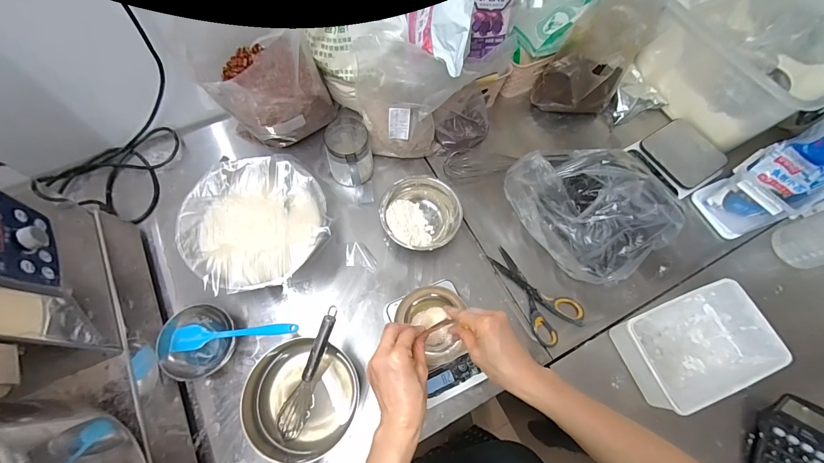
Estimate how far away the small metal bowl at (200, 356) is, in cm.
56.3
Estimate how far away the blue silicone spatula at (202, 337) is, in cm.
54.5
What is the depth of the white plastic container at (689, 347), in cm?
58.5
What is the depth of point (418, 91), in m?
0.589
